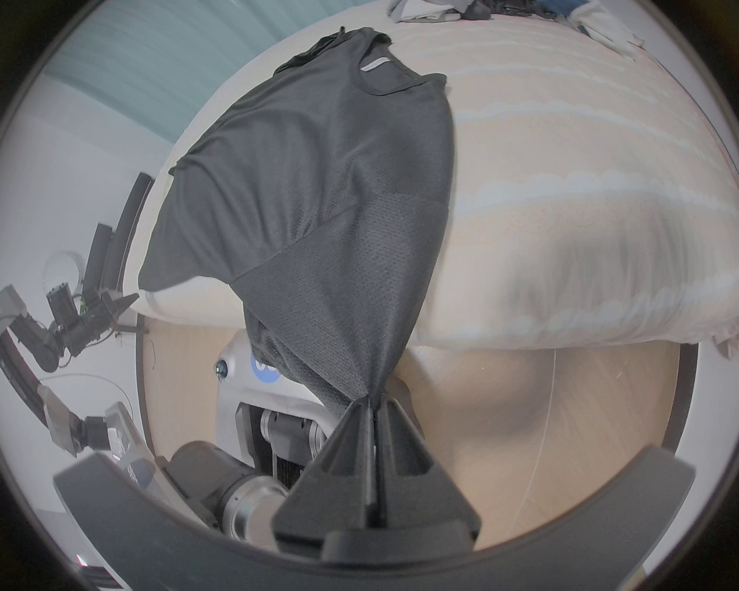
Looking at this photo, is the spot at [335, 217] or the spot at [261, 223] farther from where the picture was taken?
the spot at [261, 223]
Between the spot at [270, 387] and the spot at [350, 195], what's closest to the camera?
the spot at [350, 195]
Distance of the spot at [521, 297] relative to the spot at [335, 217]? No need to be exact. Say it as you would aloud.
twelve centimetres
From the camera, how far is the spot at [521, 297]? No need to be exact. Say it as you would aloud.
nine centimetres
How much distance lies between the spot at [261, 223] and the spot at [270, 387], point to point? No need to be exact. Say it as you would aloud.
thirty-one centimetres
